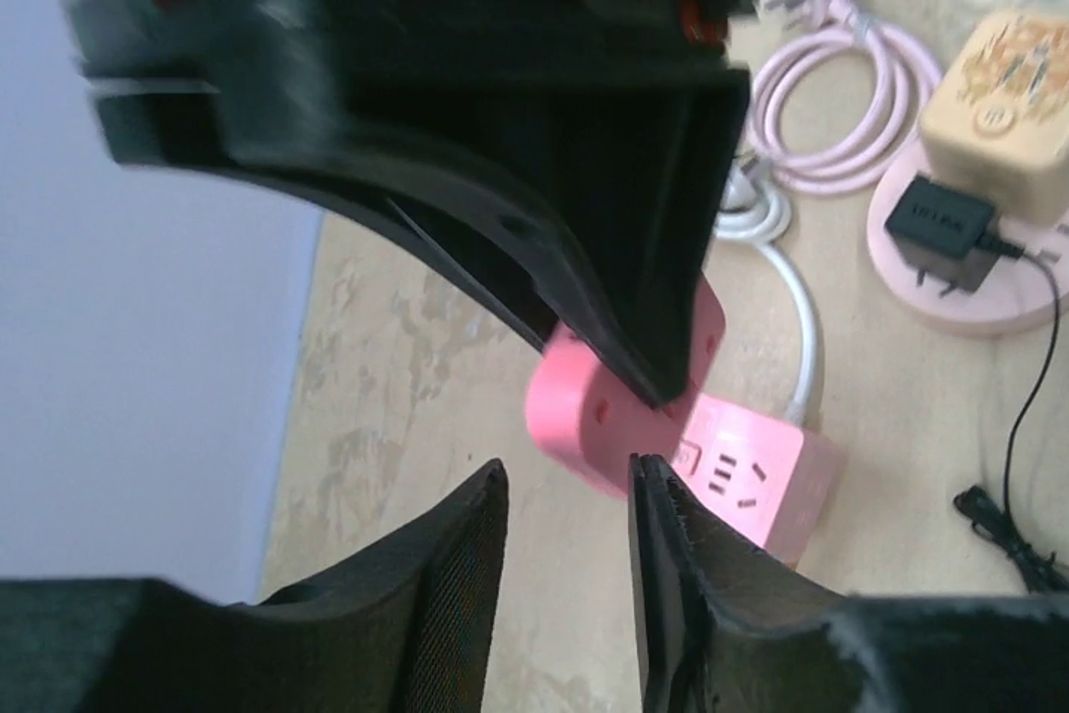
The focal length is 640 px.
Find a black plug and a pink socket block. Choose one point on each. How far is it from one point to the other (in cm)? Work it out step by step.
Black plug: pixel (940, 223), depth: about 25.1 cm
Pink socket block: pixel (760, 467), depth: about 26.0 cm
Gap across the image: about 12.0 cm
Depth gap = 26.0 - 25.1 = 0.9 cm
Straight-line distance = sqrt(gap across the image^2 + depth gap^2) = sqrt(12.0^2 + 0.9^2) = 12.0 cm
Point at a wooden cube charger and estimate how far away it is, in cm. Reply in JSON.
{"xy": [1023, 118], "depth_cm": 23.2}
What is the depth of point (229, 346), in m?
0.610
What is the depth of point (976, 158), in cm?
24.3
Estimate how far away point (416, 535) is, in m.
0.095
